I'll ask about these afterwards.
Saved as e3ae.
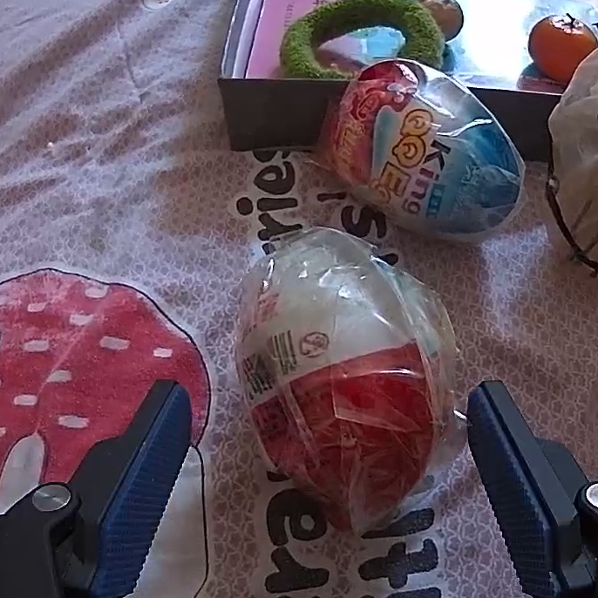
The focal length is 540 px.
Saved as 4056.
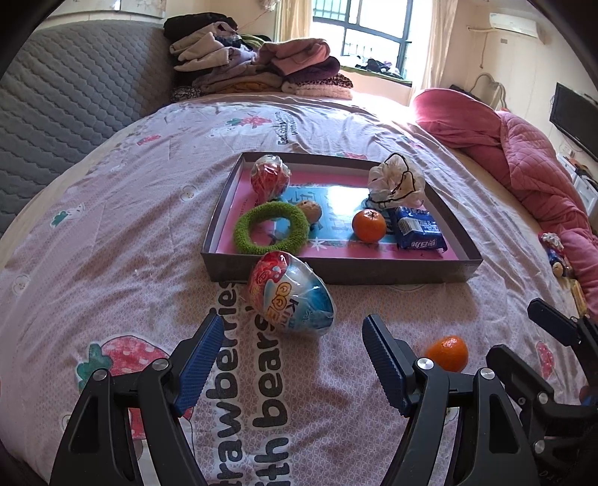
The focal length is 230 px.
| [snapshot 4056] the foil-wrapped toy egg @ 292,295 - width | 2 in. |
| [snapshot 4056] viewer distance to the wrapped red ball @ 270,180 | 10 in. |
